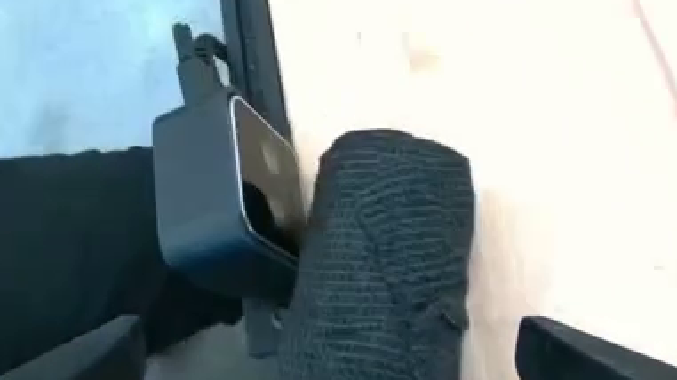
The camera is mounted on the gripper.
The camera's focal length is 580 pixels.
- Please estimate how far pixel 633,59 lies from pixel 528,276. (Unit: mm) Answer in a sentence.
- The 3D distance between pixel 633,59 and pixel 528,276 comes to 70 mm.
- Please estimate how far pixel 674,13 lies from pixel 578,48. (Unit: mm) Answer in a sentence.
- The 3D distance between pixel 674,13 and pixel 578,48 comes to 26 mm.
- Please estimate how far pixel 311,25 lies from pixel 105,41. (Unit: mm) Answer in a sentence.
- The 3D distance between pixel 311,25 and pixel 105,41 comes to 1197 mm.
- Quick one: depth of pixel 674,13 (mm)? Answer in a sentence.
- The estimated depth of pixel 674,13 from the camera is 179 mm.
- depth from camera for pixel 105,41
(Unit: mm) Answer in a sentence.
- The estimated depth of pixel 105,41 from the camera is 1259 mm.
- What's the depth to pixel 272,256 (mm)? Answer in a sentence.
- From the viewpoint of this photo, pixel 272,256 is 144 mm away.
